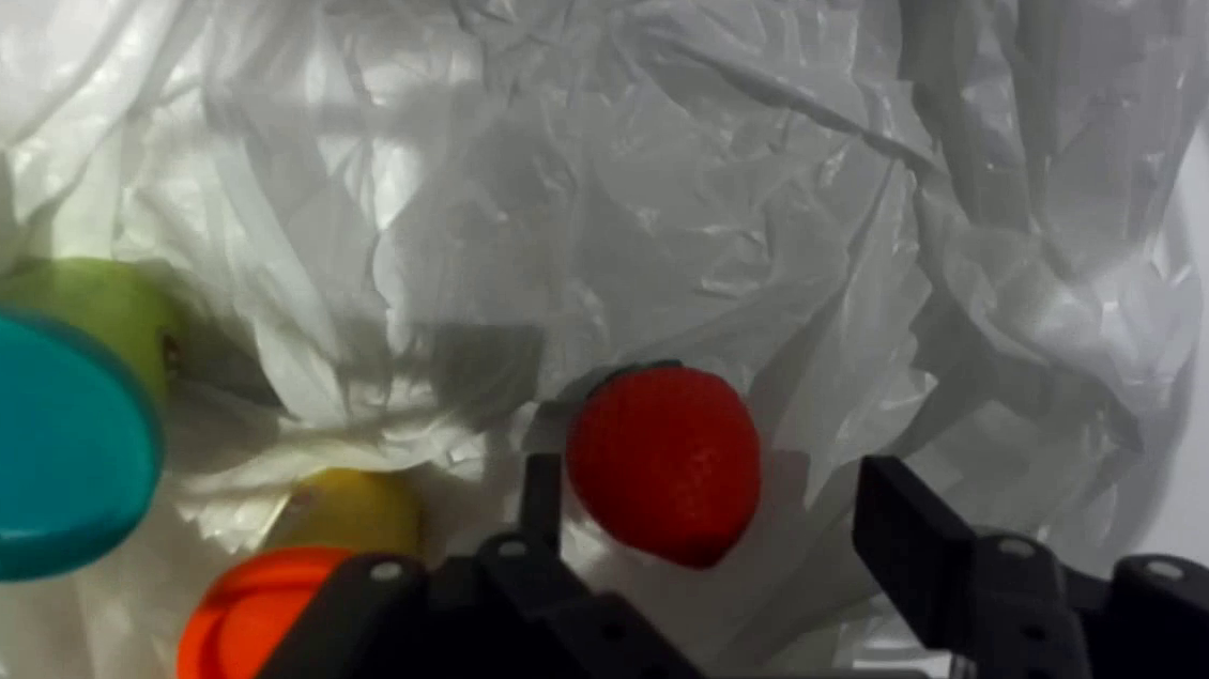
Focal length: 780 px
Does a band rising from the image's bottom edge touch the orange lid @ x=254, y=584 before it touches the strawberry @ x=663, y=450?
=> Yes.
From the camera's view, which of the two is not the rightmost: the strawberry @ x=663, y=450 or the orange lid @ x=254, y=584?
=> The orange lid.
